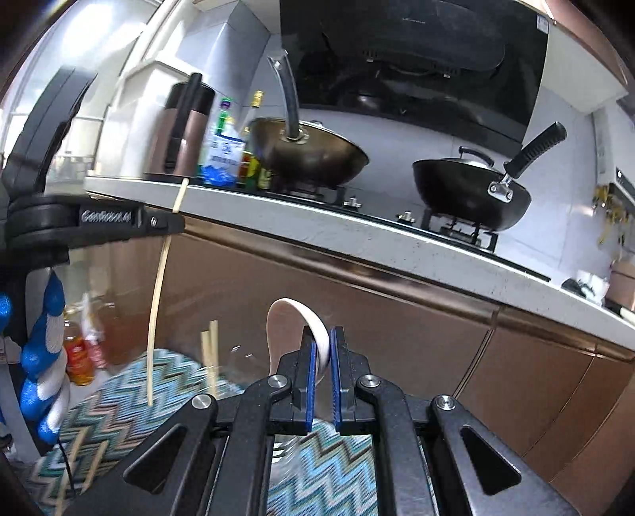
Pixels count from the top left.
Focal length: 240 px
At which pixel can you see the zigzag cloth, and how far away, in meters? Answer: 325,468, 0.273m
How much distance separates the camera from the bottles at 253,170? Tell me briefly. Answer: 0.752m.
